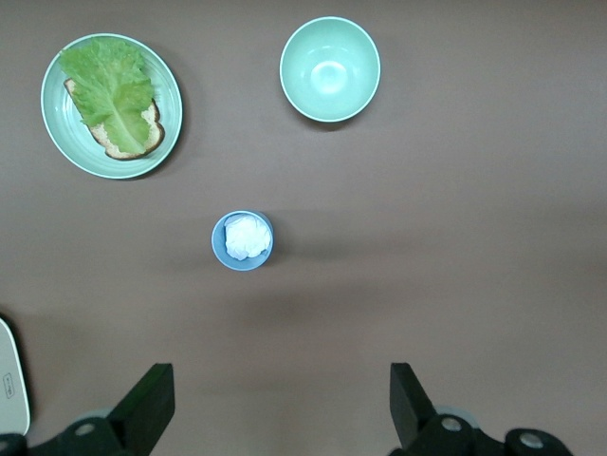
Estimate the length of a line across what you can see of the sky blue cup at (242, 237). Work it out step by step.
Actual size ≈ 8.6 cm
Opposite edges: (242, 210), (242, 271)
Size in the image = 271 - 210 = 61 px
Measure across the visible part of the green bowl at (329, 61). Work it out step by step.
Actual size ≈ 13.6 cm
Opposite edges: (280, 69), (379, 69)
Size in the image = 379 - 280 = 99 px
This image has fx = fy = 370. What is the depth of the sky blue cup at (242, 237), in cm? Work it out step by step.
Depth = focal length × actual size / size in the image = 370 × 8.6 / 61 = 52.2 cm
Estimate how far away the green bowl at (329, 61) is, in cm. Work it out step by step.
Depth = focal length × actual size / size in the image = 370 × 13.6 / 99 = 50.8 cm
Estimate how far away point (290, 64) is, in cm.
51.3
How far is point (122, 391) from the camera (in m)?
0.62
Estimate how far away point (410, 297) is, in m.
0.60
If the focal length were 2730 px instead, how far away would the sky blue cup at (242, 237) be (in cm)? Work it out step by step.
Depth = focal length × actual size / size in the image = 2730 × 8.6 / 61 = 384.9 cm
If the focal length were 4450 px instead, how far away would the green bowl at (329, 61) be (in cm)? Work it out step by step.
Depth = focal length × actual size / size in the image = 4450 × 13.6 / 99 = 611.3 cm
